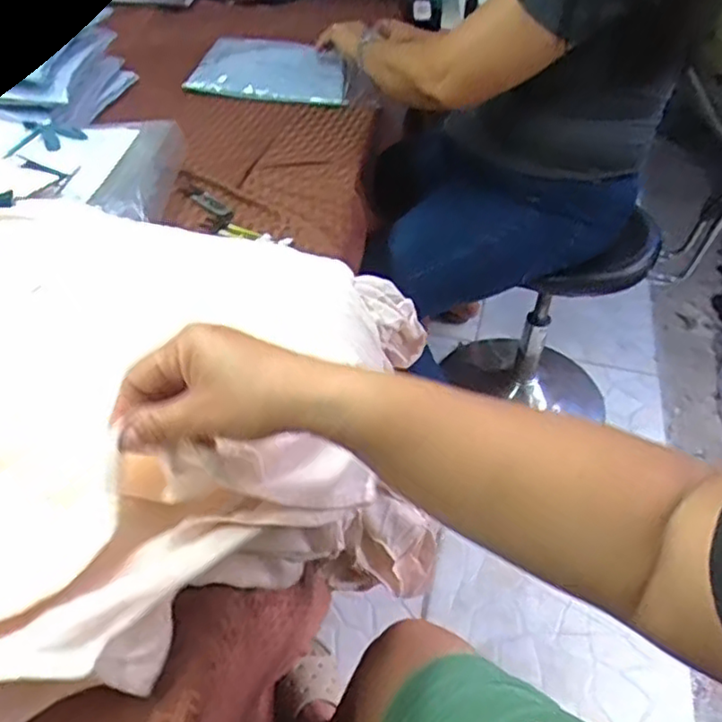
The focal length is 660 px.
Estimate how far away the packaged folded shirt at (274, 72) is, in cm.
108.2
